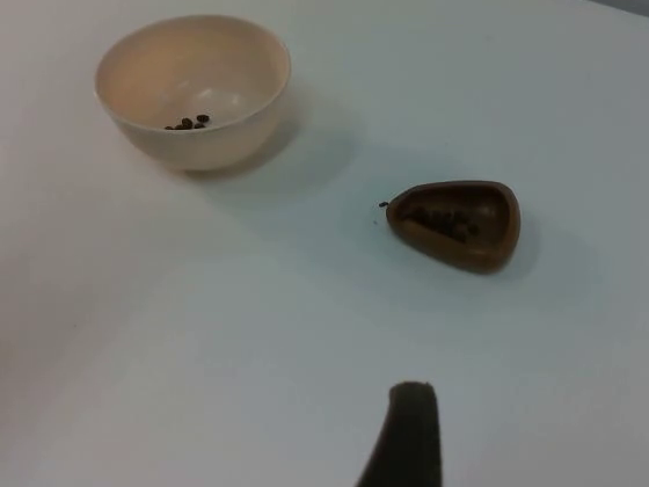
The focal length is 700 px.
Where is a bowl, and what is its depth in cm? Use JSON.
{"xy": [220, 67], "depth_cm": 59.4}
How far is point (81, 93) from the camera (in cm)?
61.8
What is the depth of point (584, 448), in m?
0.408
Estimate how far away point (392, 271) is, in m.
0.491
